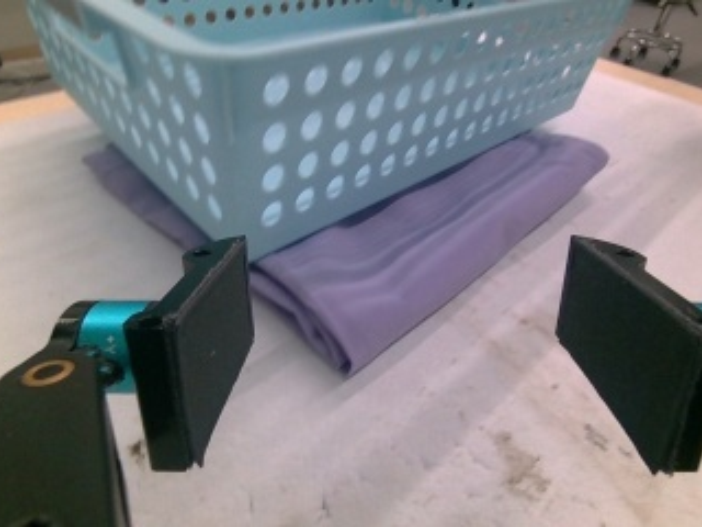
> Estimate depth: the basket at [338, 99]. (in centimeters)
Around 16.1 cm.
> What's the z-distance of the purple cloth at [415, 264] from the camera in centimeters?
Around 18.7 cm.
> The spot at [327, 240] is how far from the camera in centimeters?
Around 19.9 cm.
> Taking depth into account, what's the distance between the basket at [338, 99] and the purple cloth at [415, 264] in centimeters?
Around 6.8 cm.
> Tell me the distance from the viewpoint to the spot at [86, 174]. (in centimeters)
Around 25.2 cm.
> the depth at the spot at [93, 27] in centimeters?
Around 17.1 cm.
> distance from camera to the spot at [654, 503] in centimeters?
Around 14.0 cm.
